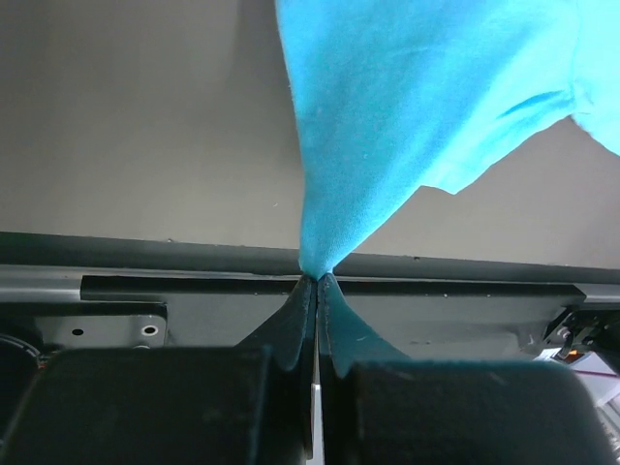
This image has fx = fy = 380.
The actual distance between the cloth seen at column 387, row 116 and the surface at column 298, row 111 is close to 3.9 cm.
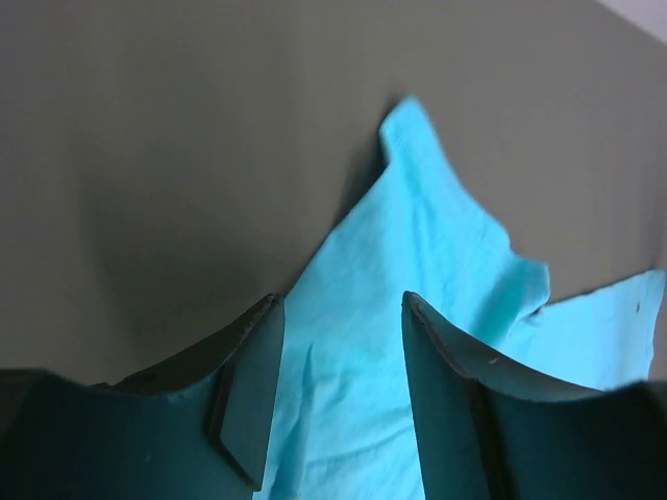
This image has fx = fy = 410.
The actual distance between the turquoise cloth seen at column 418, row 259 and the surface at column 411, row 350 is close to 8.7 cm.
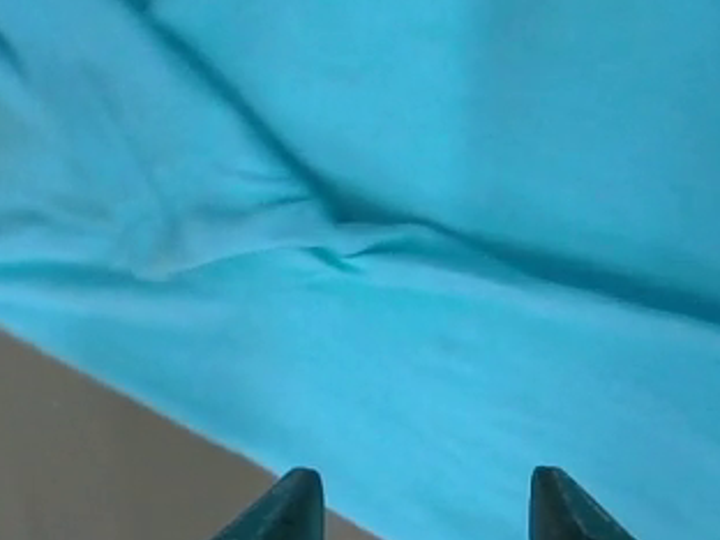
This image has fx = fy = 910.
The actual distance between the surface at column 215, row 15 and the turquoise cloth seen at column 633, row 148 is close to 12.8 cm.
